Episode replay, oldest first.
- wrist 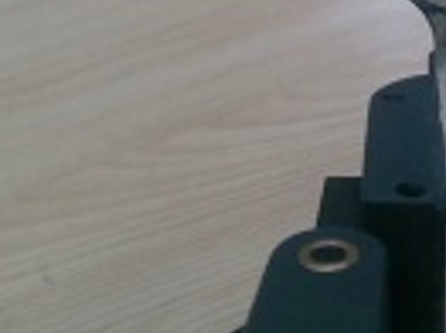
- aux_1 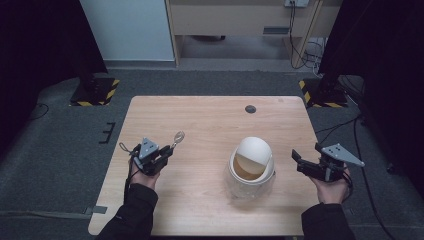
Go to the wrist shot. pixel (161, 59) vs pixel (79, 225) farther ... pixel (161, 59)
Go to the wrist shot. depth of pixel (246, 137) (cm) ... 25.7
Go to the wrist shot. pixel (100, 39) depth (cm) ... 30.0
